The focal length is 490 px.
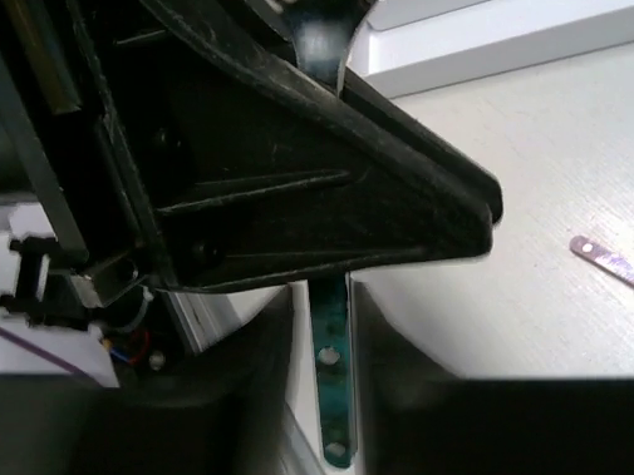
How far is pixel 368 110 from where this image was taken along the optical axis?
12.5 cm

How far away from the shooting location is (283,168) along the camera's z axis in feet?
0.402

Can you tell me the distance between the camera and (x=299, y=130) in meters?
0.117

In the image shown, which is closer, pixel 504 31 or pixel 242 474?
pixel 242 474

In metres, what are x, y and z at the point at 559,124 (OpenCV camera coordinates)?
(0.187, -0.087, 0.368)

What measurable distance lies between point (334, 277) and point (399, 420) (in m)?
0.094

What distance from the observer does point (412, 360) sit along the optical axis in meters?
0.087

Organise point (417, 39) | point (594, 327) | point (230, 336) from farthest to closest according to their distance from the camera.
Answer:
point (417, 39), point (594, 327), point (230, 336)

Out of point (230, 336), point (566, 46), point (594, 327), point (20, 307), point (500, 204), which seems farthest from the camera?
point (20, 307)

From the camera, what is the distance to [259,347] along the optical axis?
94 mm

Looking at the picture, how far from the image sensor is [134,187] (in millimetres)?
122

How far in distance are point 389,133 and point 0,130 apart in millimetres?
103

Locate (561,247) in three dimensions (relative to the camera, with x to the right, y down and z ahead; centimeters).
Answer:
(17.7, 0.7, 34.4)

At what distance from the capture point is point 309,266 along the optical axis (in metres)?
0.126

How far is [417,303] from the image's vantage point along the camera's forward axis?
1.281ft

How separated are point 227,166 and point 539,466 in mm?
109

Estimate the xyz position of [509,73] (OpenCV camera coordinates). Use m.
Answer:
(0.161, -0.138, 0.401)

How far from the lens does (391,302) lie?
0.403 metres

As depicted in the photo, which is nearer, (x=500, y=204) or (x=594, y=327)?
(x=500, y=204)

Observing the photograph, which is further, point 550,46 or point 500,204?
point 550,46

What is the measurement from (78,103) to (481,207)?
95 millimetres

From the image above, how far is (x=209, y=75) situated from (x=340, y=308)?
0.071 meters

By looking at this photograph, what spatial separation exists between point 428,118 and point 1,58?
367 millimetres
